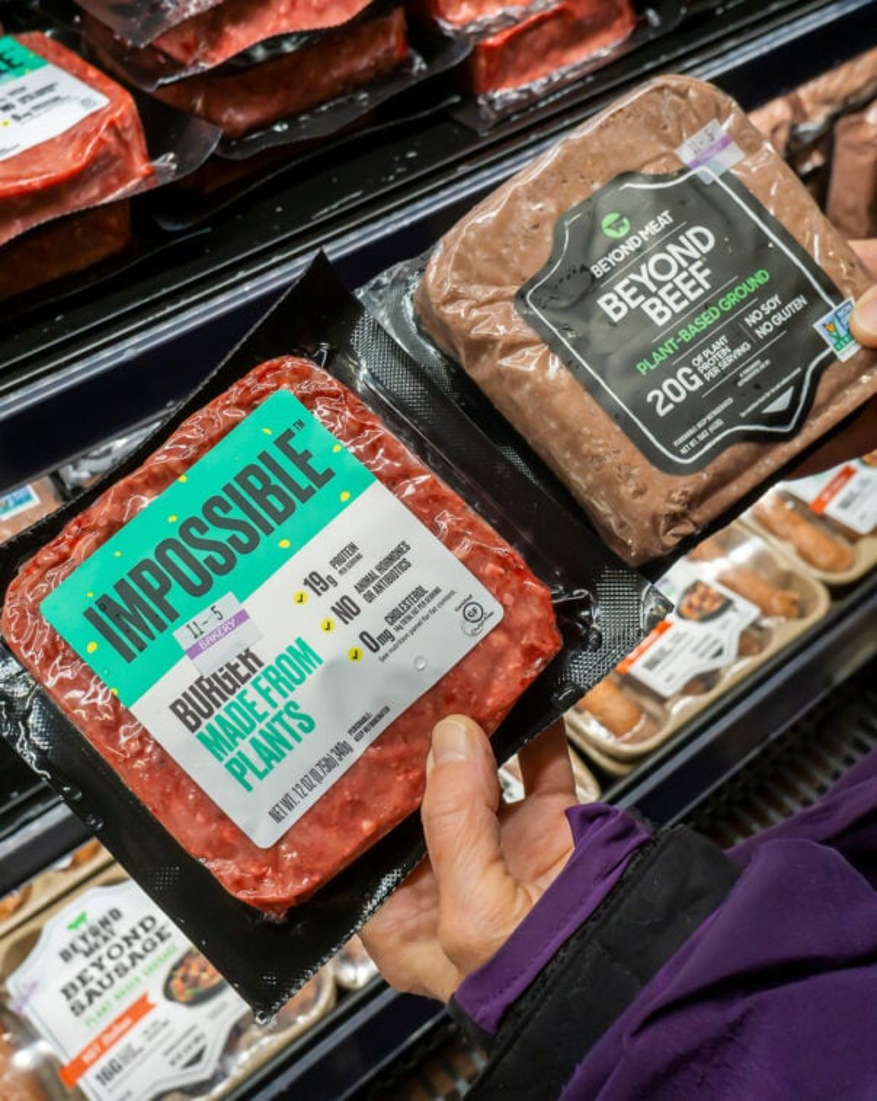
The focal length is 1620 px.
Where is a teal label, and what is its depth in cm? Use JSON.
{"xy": [204, 544], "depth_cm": 53.0}
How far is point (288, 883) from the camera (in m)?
0.525
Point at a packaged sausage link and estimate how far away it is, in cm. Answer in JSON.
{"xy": [700, 643], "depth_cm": 88.0}
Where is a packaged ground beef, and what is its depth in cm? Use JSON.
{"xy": [279, 74], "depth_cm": 63.6}
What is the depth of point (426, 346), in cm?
58.9
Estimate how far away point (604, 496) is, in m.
0.554
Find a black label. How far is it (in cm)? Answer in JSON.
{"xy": [687, 314], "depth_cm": 55.6}
